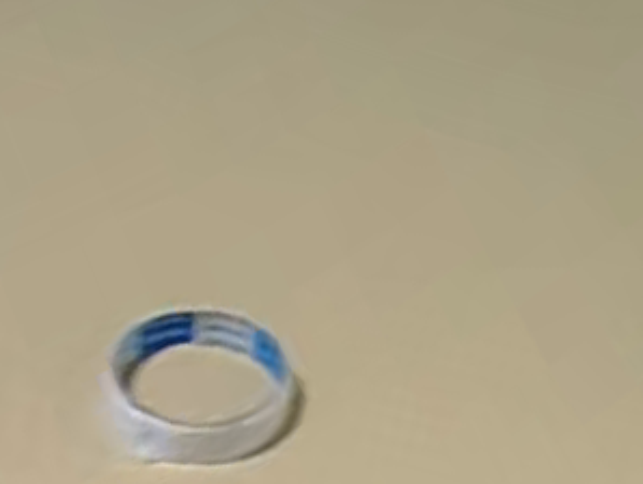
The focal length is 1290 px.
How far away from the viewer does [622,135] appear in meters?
1.28

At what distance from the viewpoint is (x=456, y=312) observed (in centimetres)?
130.9

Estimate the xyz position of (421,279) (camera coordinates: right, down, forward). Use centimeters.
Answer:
(10.0, 3.8, 128.9)

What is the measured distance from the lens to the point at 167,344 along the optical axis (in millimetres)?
618

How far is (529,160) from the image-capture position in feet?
4.17

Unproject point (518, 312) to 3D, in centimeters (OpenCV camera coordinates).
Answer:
(20.1, 7.2, 130.9)

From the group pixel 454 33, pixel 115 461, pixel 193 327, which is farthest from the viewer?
pixel 454 33

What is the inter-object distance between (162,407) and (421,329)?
75.1 centimetres

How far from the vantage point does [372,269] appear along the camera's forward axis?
1.26 m

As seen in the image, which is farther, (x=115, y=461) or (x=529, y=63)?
(x=529, y=63)

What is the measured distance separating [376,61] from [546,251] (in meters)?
0.28

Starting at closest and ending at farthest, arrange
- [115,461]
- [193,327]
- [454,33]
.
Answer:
[115,461] < [193,327] < [454,33]

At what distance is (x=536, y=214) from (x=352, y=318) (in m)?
0.22

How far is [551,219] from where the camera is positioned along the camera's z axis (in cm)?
130.1

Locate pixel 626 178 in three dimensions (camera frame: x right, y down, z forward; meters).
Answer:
(0.308, -0.064, 1.288)

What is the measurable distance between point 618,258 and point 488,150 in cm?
18.2

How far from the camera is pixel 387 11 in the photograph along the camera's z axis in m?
1.16

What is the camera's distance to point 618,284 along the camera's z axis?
1305 mm

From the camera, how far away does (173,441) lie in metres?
0.57

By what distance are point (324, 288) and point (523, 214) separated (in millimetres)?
230

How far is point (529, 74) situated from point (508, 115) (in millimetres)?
47

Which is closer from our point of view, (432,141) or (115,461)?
(115,461)

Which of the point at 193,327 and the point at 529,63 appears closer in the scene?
the point at 193,327
